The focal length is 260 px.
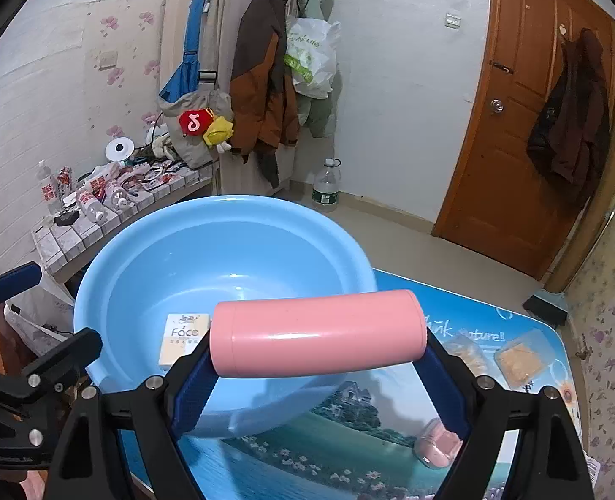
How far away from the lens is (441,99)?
1.072 metres

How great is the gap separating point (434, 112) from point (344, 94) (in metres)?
0.519

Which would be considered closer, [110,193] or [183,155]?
[110,193]

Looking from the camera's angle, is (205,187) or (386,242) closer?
(205,187)

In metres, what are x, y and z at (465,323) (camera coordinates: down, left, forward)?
(0.098, -0.211, 0.290)

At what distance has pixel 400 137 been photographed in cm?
130.3

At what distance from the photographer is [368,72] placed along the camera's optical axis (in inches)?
45.87

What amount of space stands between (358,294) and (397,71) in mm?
1466

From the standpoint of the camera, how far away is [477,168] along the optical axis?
1163mm

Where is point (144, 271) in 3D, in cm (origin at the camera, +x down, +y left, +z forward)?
(2.2, 17.8, 24.1)

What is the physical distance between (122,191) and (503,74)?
1772mm

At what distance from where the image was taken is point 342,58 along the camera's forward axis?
1.170 metres

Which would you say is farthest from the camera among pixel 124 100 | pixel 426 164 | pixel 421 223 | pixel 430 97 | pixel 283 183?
pixel 283 183

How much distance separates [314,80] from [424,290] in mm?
926

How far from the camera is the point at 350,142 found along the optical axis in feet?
4.772

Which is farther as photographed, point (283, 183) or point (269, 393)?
point (283, 183)

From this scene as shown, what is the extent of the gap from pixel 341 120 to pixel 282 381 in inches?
58.92

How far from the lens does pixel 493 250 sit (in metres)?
1.339

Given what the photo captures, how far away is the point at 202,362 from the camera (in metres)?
0.085

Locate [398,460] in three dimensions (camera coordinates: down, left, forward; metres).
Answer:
(0.180, -0.076, 0.157)

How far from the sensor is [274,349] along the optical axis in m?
0.091

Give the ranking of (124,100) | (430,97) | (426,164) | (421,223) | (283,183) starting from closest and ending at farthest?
(124,100) → (430,97) → (426,164) → (421,223) → (283,183)

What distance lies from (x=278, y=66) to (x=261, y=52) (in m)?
0.093
